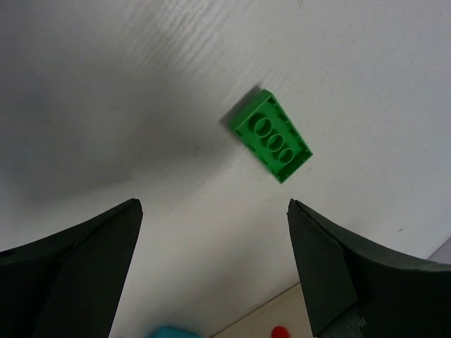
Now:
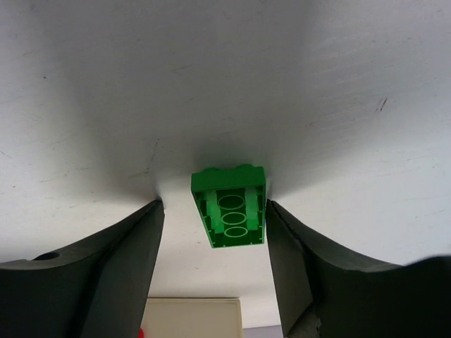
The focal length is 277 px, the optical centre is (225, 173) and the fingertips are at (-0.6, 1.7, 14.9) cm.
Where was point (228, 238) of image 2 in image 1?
[285, 166]
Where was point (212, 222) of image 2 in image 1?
[261, 156]
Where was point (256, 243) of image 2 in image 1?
[307, 157]
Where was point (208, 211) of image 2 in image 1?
[254, 146]
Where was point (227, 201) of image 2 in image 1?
[260, 127]
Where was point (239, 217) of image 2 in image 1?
[278, 138]
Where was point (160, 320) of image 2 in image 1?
[296, 311]
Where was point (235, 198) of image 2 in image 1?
[264, 121]
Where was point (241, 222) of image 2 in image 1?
[283, 143]
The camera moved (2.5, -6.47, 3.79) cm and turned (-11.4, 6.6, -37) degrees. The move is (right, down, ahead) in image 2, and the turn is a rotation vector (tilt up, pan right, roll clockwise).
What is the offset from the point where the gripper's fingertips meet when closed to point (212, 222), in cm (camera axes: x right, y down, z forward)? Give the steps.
Match in image 1: (261, 156)
Lens distortion: small
Without the rotation = (261, 156) rotated by (11.4, -6.6, 37) degrees = (252, 119)
Shift in y = 119 - 222 = -103 px
Pixels from centre = 119 - 173 = -54 px
Depth = (focal length * move down - pixels from centre * move ahead) / shift = (277 * (-6.47) - (-54) * 3.79) / (-103) = (-1792.19 - (-204.66)) / (-103) = -1587.53 / (-103) = 15.4 cm
Right of the camera = (x - centre x) * depth / focal length = (212 - 225) * 15.4 / 277 = -0.7 cm
Down from the camera = (y - centre y) * depth / focal length = (222 - 173) * 15.4 / 277 = 2.7 cm
From the fingertips = (right, down, depth) - fingertips = (-0.7, 2.7, 15.4) - (-0.6, 1.7, 14.9) = (-0.1, 1.0, 0.5) cm
Between the fingers? yes
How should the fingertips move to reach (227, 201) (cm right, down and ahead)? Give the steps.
Match in image 1: (260, 127)
Lens distortion: small
Without the rotation = (260, 127) rotated by (11.4, -6.6, 37) degrees = (270, 95)
Shift in y = 95 - 201 = -106 px
Pixels from centre = 95 - 173 = -78 px
Depth = (focal length * move down - pixels from centre * move ahead) / shift = (277 * (-6.47) - (-78) * 3.79) / (-106) = (-1792.19 - (-295.62)) / (-106) = -1496.57 / (-106) = 14.1 cm
Right of the camera = (x - centre x) * depth / focal length = (227 - 225) * 14.1 / 277 = 0.1 cm
Down from the camera = (y - centre y) * depth / focal length = (201 - 173) * 14.1 / 277 = 1.4 cm
From the fingertips = (right, down, depth) - fingertips = (0.1, 1.4, 14.1) - (-0.6, 1.7, 14.9) = (0.7, -0.3, -0.8) cm
Between the fingers? yes
